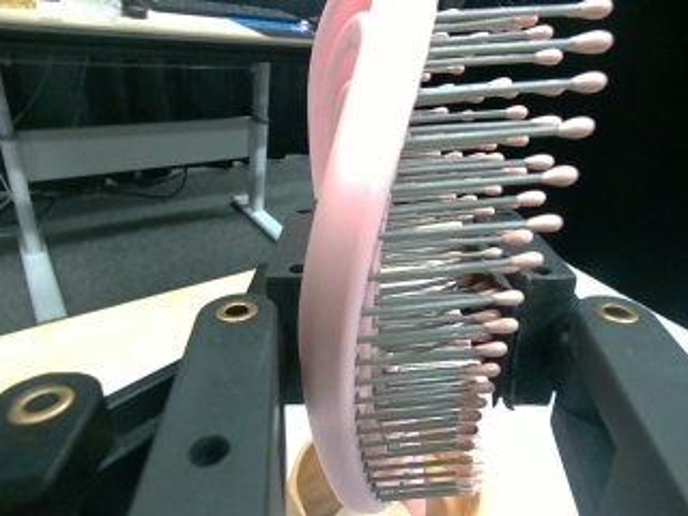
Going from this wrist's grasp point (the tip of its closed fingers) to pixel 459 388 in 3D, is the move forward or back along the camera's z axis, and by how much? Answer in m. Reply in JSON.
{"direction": "back", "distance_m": 0.021}

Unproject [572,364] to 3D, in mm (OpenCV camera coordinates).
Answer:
(40, 18, 78)

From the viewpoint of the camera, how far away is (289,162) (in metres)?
2.398

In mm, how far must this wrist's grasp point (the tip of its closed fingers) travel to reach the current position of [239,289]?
332

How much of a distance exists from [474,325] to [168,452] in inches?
2.16

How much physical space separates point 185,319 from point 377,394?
1.038ft

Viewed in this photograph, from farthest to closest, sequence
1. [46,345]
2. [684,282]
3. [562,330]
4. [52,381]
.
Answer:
1. [684,282]
2. [46,345]
3. [562,330]
4. [52,381]

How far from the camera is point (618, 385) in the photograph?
6.0 cm

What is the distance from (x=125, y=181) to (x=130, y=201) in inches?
4.63

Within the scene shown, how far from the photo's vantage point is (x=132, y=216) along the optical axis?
1766 millimetres

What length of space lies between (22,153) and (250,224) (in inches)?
29.20

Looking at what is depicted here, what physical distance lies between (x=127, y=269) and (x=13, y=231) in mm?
462

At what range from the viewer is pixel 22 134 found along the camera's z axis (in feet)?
4.398

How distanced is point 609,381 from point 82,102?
6.039 ft

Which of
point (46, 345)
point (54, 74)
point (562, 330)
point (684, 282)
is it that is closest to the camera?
point (562, 330)

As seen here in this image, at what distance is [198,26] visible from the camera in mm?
1056

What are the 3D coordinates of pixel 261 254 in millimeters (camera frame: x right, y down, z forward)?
(-288, -11, 1665)

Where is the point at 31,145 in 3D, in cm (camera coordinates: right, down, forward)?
(-88.2, -32.0, 136.2)

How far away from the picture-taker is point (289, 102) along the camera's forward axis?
2173 millimetres

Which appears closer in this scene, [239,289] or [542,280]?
[542,280]

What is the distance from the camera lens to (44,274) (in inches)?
54.48

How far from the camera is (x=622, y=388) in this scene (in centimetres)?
5.9

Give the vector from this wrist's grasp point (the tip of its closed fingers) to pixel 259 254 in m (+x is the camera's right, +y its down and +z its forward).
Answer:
(-0.312, -0.013, 1.553)

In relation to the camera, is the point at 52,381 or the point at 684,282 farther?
the point at 684,282

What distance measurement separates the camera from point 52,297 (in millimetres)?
1304

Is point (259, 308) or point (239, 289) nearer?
point (259, 308)

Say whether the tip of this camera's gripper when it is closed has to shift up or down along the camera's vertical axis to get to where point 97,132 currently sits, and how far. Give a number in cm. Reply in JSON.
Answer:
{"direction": "up", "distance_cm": 38.5}
